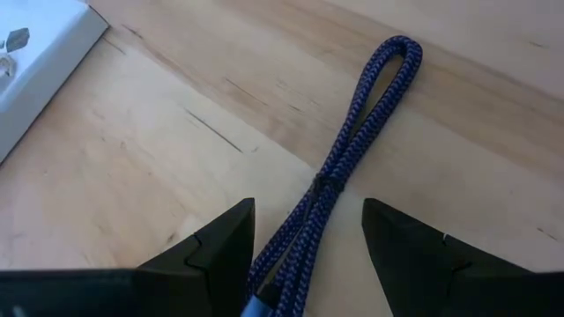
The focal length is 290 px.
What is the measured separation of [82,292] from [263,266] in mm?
71

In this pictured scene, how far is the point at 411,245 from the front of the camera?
7.2cm

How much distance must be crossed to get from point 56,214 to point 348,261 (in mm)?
120

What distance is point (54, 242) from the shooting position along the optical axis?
11.5 centimetres

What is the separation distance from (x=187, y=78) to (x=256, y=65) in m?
0.032

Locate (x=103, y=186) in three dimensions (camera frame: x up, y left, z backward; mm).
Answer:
(-11, 76, -119)

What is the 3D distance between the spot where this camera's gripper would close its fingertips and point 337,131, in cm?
3.2

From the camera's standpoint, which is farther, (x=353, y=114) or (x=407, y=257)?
(x=353, y=114)

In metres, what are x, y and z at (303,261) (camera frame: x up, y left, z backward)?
(-0.035, -0.007, -0.098)

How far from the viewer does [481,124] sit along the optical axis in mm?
102

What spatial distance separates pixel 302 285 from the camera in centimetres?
9.6

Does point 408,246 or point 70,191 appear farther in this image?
point 70,191

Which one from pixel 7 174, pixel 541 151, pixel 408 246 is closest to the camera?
pixel 408 246

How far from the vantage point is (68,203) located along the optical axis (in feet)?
0.391

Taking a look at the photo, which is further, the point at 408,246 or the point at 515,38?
the point at 515,38

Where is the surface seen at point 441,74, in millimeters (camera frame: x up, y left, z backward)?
(34, -61, -110)

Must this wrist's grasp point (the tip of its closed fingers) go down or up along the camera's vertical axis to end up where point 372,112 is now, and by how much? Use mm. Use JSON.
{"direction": "up", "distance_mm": 38}

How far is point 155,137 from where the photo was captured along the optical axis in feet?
0.398

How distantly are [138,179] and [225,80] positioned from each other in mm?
55

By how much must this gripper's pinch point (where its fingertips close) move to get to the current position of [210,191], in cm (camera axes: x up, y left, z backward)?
(0.7, 3.9, -0.1)

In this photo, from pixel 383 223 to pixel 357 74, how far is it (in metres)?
0.061

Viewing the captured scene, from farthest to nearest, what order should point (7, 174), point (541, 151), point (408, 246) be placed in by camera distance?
1. point (7, 174)
2. point (541, 151)
3. point (408, 246)

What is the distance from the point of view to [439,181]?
9.9 cm

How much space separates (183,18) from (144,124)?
0.056m

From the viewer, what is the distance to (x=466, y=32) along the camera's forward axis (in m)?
0.112

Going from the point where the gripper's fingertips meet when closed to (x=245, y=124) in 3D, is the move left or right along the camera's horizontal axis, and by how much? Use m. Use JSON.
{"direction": "left", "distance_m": 0.026}

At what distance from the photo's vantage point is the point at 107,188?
0.118 meters
